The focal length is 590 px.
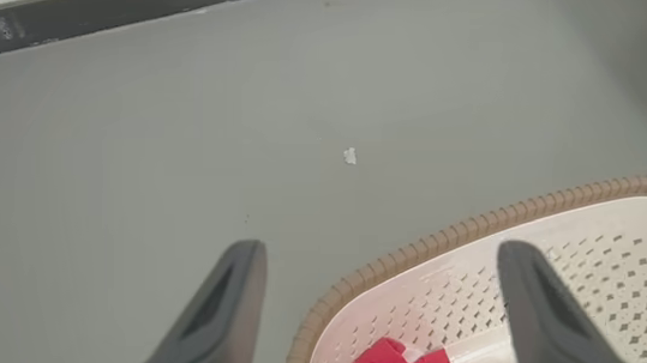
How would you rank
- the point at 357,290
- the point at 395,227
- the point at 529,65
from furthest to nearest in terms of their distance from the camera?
1. the point at 529,65
2. the point at 395,227
3. the point at 357,290

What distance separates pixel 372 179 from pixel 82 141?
0.245 m

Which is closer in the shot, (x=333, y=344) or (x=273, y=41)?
(x=333, y=344)

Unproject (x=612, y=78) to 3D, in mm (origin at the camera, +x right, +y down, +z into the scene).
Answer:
(300, -108, 588)

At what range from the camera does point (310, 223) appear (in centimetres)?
48.3

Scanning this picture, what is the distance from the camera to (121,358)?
421 millimetres

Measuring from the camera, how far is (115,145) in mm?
521

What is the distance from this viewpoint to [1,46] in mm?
571

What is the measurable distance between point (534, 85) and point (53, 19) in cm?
46.2

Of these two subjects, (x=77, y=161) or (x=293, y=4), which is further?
(x=293, y=4)

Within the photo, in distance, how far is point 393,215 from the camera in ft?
1.604

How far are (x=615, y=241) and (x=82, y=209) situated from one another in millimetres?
392

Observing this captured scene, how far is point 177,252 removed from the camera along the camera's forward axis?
46.7cm

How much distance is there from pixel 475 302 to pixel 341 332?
116 mm

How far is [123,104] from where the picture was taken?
546 millimetres

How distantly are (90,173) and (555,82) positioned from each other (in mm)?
439

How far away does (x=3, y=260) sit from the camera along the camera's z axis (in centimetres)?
46.1

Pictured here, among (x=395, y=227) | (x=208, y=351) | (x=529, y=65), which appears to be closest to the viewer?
(x=208, y=351)

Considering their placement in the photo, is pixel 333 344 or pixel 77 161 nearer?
pixel 333 344

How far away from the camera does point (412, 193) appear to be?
502mm

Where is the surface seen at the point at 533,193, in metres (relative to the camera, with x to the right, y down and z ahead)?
(0.184, 0.011, 0.505)

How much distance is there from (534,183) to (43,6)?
0.466 metres

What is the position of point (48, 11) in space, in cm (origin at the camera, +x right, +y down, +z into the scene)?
(-24.6, -15.4, 56.3)
